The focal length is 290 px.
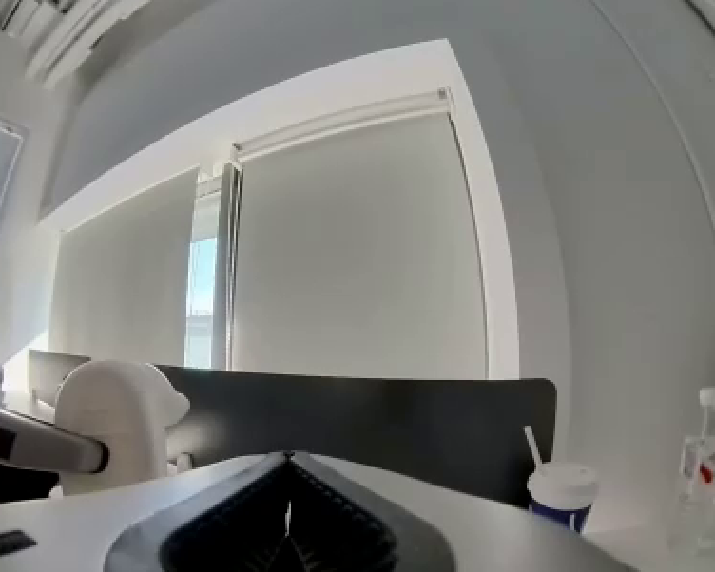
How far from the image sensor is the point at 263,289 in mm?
814

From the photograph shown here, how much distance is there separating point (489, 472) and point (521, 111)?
67.4cm

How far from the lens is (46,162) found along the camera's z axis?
1144 millimetres

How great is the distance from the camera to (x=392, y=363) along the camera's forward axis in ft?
2.286

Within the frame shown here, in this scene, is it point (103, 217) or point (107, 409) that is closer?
point (107, 409)

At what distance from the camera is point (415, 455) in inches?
15.70

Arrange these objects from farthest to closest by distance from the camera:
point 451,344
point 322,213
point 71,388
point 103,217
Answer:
point 103,217, point 322,213, point 451,344, point 71,388

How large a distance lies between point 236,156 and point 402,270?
70.8 cm

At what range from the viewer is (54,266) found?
3.846 feet

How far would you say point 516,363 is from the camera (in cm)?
47.4

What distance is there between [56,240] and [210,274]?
4.774 ft

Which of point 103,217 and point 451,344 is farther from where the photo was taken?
point 103,217

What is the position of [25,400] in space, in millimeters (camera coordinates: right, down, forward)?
(-1525, 525, 720)

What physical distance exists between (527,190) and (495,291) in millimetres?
218

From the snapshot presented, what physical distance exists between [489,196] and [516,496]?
548 millimetres

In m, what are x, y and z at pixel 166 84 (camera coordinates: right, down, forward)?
(-0.757, -0.894, 0.922)

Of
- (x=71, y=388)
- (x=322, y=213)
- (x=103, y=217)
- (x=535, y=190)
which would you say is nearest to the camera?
(x=71, y=388)

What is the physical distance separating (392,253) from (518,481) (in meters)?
0.556

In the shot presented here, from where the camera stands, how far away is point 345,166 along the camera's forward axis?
83.7cm

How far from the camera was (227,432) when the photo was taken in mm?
480

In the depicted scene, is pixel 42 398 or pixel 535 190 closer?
pixel 535 190

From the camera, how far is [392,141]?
82.0cm

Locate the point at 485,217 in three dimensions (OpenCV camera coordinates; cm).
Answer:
(29.8, -15.8, 66.1)
